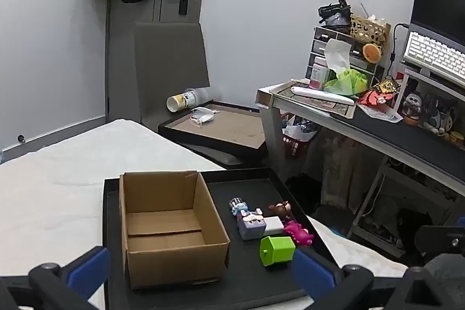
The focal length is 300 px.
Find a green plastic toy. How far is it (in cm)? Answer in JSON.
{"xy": [275, 249], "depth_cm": 49.2}
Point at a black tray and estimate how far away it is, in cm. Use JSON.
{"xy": [248, 285], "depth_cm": 48.1}
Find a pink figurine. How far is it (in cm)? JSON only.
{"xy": [301, 237], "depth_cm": 55.2}
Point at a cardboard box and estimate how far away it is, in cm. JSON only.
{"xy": [176, 239], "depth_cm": 54.2}
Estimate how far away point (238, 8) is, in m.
1.091
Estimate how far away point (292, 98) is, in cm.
64.0
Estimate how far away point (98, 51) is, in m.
1.722
